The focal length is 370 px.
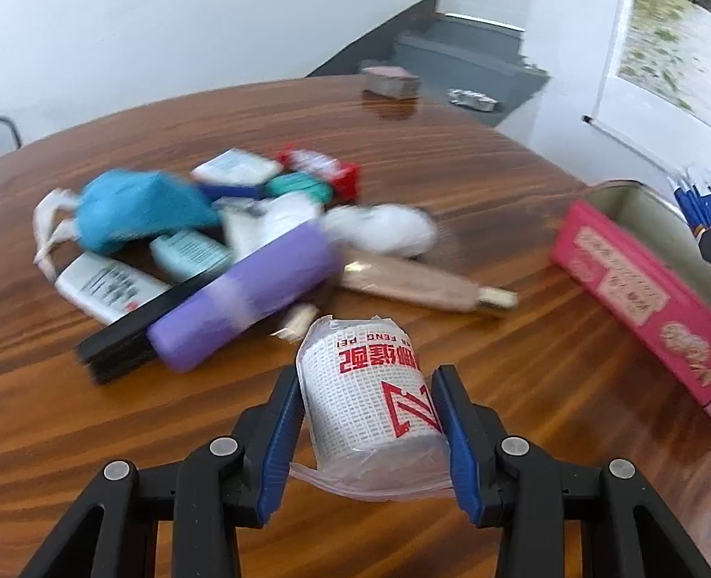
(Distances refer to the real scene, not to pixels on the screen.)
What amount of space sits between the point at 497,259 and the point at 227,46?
178.7cm

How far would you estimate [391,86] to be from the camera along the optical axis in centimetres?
61.2

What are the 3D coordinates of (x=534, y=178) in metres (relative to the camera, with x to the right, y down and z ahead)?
(0.229, -0.142, 0.423)

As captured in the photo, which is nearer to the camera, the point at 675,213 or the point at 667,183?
the point at 675,213

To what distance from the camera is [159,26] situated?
121.9cm

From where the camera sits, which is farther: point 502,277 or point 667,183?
point 667,183

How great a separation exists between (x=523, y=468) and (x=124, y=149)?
0.559m

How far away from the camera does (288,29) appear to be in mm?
1513

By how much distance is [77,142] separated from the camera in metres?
0.458

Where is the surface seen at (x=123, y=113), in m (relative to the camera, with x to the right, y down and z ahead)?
(-0.447, -0.331, 0.554)

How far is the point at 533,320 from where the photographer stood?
0.787 ft

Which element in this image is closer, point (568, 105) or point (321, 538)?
point (321, 538)

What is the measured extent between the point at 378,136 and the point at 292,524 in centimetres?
45.0

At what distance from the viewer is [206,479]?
65 millimetres

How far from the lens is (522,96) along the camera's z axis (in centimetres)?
125.0

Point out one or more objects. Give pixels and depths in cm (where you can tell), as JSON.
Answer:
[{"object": "wooden table", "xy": [9, 421]}, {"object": "bagged bandage roll", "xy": [369, 391], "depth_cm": 9.8}]

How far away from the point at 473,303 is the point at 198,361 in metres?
0.171

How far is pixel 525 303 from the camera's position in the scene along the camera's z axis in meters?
0.252
